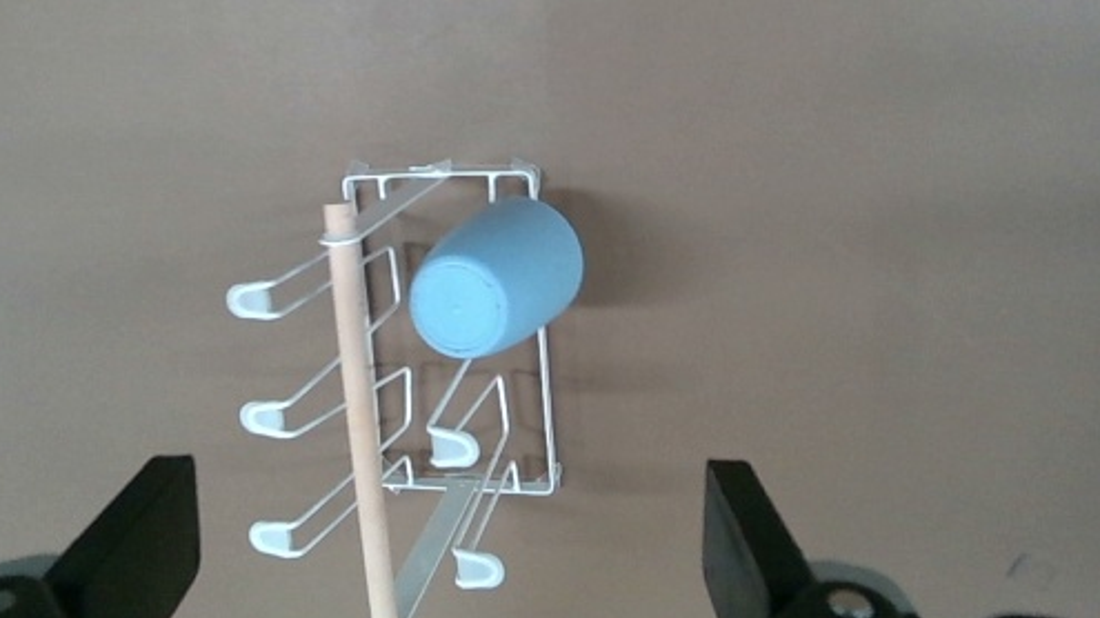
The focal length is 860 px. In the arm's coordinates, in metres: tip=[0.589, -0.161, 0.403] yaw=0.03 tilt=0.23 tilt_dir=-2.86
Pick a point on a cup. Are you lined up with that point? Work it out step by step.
Cup: pixel (492, 278)
Going straight down, the gripper lands at: (626, 190)
Gap right in the image ≈ -0.052 m
Gap up in the image ≈ -0.019 m
Image right, in the arm's axes = (cos(yaw), sin(yaw)) = (cos(0.03), sin(0.03)) = (1.000, 0.030)
Image up, in the arm's axes = (-sin(yaw), cos(yaw)) = (-0.030, 1.000)
Move = gap right * image right + gap up * image up = -0.052 * (1.000, 0.030) + (-0.019) * (-0.030, 1.000) = (-0.051, -0.021) m
Goal = tip + move = (0.589, -0.161) + (-0.051, -0.021) = (0.538, -0.182) m
Distance to move = sqrt((-0.051)^2 + (-0.021)^2) = 0.055 m
Lined up (within 0.02 m)? 0.055 >= 0.02, so no
